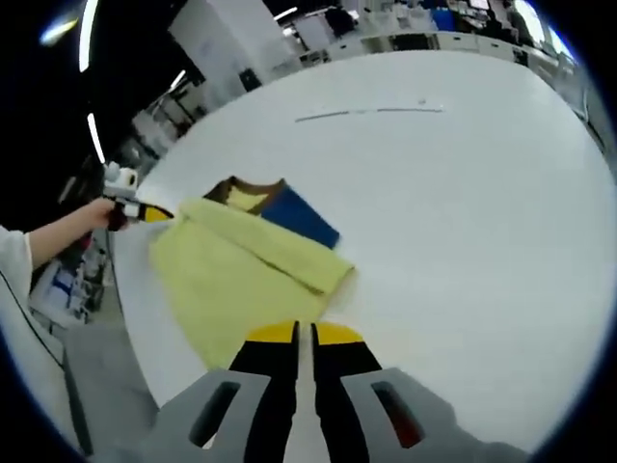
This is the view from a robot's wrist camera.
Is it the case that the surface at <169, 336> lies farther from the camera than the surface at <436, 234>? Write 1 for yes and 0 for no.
1
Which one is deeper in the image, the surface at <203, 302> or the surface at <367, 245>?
The surface at <203, 302>.
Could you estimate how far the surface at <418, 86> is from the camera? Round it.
29 cm.
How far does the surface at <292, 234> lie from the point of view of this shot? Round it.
20 cm.
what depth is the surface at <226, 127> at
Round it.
68 cm.
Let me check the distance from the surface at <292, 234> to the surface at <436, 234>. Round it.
13 cm.
